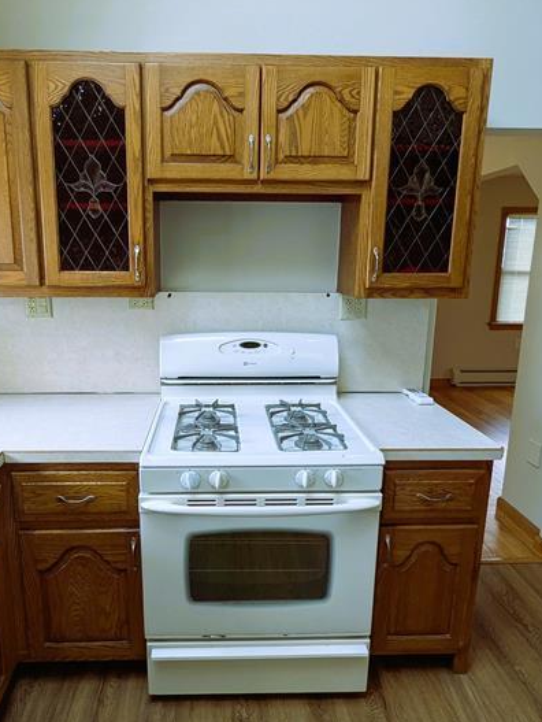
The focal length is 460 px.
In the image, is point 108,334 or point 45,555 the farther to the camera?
point 108,334

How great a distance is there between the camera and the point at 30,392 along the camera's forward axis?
1.98m

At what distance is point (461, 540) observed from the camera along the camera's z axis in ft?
5.56

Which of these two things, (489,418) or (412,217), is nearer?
(412,217)

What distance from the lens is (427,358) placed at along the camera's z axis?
88.7 inches

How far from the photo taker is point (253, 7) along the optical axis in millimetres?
1775

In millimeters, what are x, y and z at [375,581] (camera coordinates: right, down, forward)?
(348, 753, 1661)

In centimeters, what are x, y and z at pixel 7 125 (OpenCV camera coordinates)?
(-91, -81, 147)

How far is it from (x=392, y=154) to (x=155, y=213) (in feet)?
3.00

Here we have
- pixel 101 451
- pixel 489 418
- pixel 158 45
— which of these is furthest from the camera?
pixel 489 418

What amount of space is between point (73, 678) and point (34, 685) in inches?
5.3

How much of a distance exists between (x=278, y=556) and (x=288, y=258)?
121 centimetres

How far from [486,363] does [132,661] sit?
5.34m

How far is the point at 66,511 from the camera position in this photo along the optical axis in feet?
4.90

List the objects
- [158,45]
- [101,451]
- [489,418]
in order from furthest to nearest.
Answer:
1. [489,418]
2. [158,45]
3. [101,451]

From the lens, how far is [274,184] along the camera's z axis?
163 centimetres

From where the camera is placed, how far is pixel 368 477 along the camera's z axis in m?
1.52

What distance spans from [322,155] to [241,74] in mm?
387

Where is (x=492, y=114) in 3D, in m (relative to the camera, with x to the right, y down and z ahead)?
(0.92, -1.04, 2.01)

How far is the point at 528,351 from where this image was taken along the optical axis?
2790mm

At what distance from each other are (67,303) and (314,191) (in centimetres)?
114

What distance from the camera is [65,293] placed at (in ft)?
5.37
